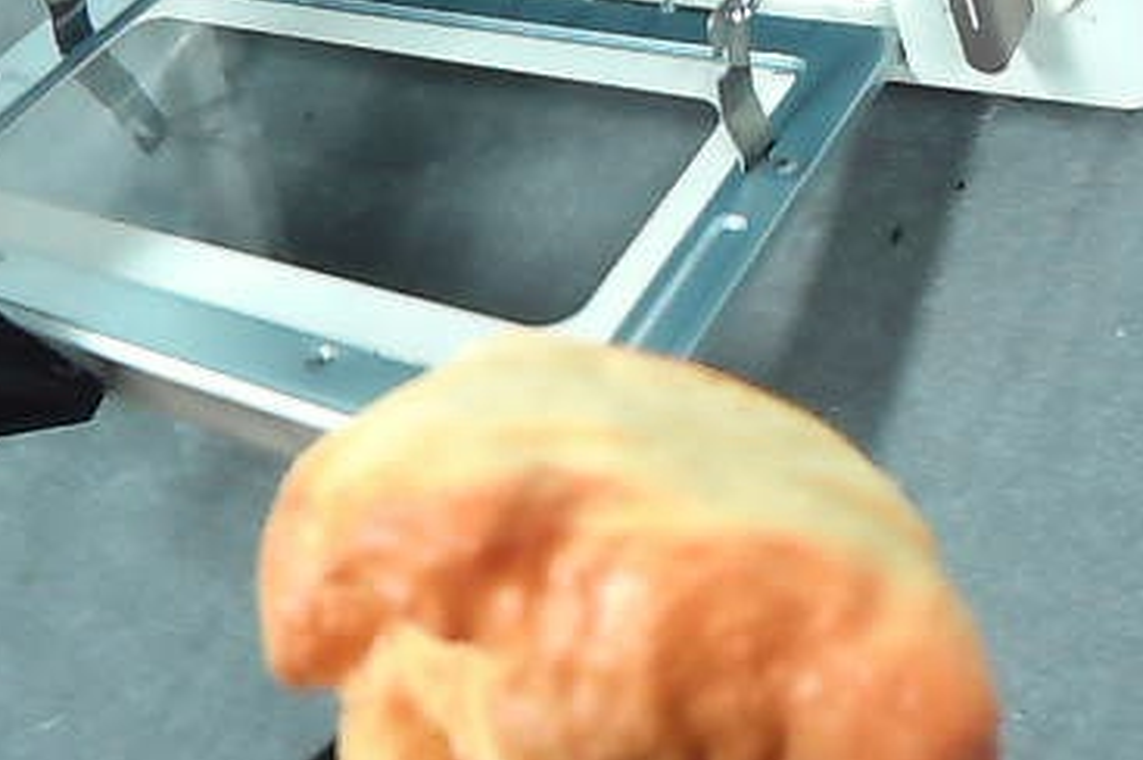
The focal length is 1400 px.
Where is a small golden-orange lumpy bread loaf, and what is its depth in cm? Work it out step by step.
Location: (621, 683)
Edges: (337, 733), (998, 733)
Span in pixels = 998 - 337 = 661 px
Actual span ≈ 3.8 cm
Distance = focal length × actual span / span in pixels = 1400 × 3.8 / 661 = 8.0 cm
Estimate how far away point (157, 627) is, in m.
0.414
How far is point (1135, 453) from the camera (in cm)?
33.2
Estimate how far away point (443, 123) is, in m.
0.460
